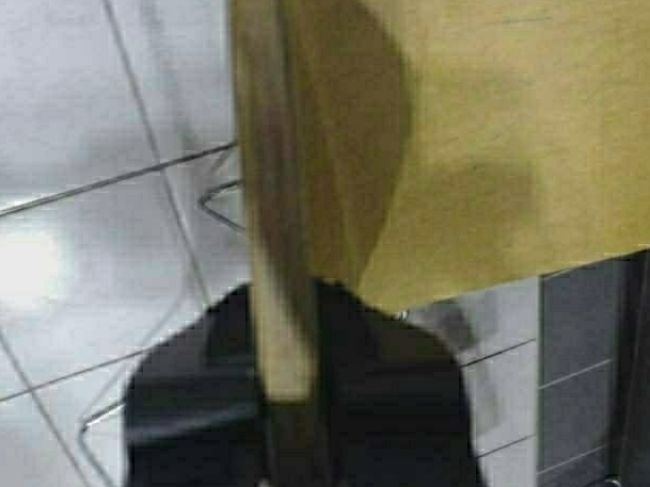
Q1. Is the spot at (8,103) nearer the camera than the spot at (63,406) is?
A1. yep

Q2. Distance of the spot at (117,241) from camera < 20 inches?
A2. nope

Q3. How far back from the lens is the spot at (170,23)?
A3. about 30.9 inches

